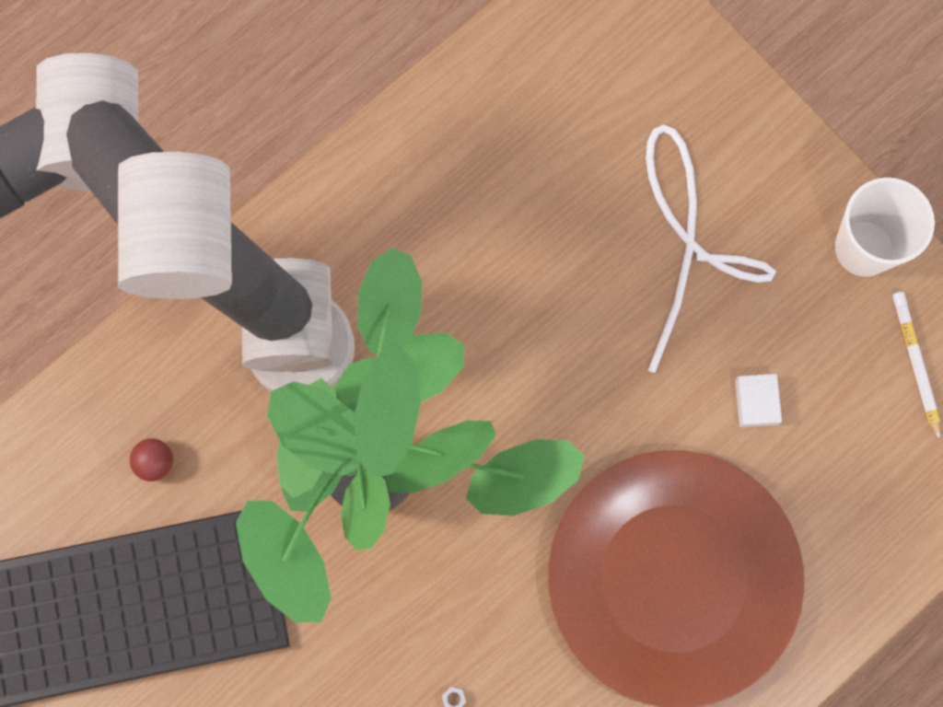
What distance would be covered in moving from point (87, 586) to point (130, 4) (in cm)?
125.5

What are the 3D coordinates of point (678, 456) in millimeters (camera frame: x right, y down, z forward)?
(191, 95, 1512)

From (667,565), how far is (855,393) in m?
0.243

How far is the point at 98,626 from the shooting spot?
147.6 centimetres

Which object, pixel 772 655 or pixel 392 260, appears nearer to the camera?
pixel 392 260

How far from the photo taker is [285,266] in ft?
4.526

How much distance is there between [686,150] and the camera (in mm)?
1582

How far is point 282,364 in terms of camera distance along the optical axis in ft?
4.600

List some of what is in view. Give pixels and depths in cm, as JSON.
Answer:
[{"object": "ball", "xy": [151, 459], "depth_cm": 148.4}]

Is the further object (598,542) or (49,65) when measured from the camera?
(598,542)

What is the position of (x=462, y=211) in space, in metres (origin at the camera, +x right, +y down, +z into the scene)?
(-0.008, -0.137, 1.574)

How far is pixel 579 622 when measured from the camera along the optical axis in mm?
1484

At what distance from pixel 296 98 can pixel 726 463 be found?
1.171 m

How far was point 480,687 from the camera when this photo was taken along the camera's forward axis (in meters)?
1.485

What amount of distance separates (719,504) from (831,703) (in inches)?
35.13

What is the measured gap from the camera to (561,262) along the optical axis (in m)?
1.565

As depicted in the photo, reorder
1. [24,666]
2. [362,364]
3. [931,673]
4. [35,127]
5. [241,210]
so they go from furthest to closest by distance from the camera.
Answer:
[931,673], [241,210], [24,666], [362,364], [35,127]

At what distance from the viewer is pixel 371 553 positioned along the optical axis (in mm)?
1508
